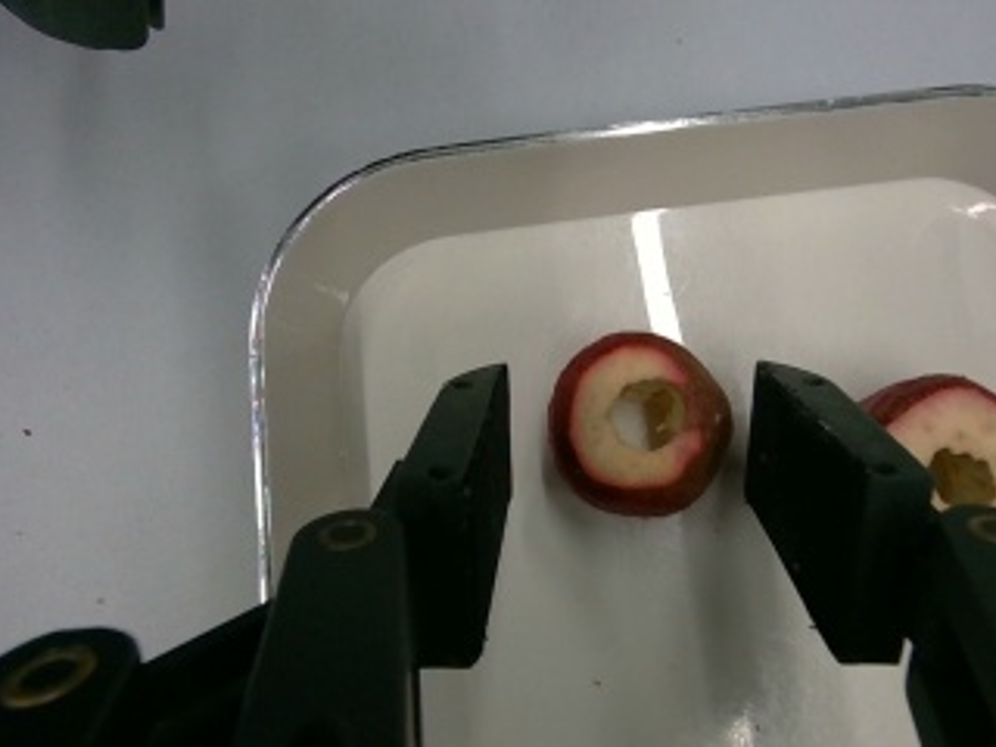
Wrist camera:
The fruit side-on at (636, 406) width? 2.7 cm
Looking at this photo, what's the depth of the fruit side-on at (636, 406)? 10.7 cm
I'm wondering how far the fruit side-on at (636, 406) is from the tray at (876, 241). 6.0 cm
